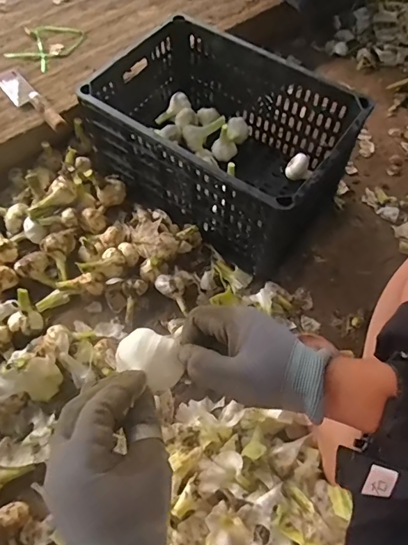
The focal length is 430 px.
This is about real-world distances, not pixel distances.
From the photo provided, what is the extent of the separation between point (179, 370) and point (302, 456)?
1.350 ft

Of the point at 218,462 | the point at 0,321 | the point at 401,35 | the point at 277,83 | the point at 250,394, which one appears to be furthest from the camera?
the point at 401,35

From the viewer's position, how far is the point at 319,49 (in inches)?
48.04

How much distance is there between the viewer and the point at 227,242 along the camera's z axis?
2.696 ft

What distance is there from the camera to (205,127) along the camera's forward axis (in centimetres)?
94.7

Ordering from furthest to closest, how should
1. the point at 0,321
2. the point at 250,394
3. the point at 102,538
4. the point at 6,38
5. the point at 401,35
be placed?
the point at 401,35 > the point at 6,38 > the point at 0,321 > the point at 250,394 > the point at 102,538

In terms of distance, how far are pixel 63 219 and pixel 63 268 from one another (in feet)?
0.324

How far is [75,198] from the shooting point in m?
0.863

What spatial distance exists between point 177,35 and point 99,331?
62.6 cm

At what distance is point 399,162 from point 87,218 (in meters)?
0.719

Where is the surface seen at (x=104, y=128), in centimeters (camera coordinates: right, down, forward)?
(-18.1, -26.3, 78.5)

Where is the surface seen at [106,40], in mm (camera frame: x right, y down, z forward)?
(-229, -547, 1015)

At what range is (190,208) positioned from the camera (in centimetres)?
81.6

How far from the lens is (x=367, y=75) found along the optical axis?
1135 millimetres

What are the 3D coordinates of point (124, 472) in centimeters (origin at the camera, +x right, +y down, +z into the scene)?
(-5.0, 12.7, 27.3)

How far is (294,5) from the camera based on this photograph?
3.608ft

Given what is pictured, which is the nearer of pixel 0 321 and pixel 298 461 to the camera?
pixel 298 461

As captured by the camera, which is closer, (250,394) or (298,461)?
(250,394)

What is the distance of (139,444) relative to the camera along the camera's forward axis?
11.25 inches

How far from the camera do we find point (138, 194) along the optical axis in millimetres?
909

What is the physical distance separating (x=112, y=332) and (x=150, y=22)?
2.559 ft

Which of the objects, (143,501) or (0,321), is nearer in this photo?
(143,501)

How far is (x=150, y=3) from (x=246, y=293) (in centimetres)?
79.0
